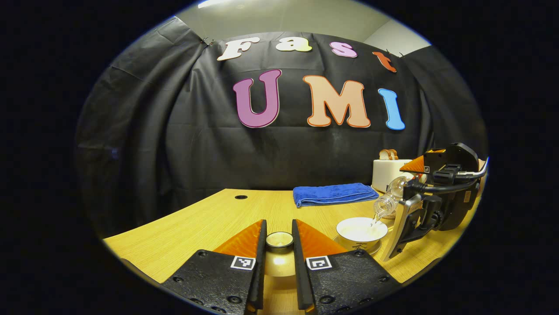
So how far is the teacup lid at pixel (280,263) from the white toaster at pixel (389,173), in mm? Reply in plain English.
I'd say 554 mm.
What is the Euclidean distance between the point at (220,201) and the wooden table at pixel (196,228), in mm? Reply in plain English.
approx 228 mm
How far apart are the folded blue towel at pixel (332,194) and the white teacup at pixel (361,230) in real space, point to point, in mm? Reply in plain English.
Roughly 352 mm.
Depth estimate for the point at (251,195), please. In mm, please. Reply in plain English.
I'd say 583 mm.
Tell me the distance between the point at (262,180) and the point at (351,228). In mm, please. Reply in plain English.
Somewhere around 531 mm.
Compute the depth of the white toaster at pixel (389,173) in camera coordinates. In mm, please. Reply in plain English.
The depth is 422 mm.
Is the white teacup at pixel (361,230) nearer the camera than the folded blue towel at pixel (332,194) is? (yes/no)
Yes
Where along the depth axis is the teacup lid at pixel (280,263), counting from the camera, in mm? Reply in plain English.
77 mm.
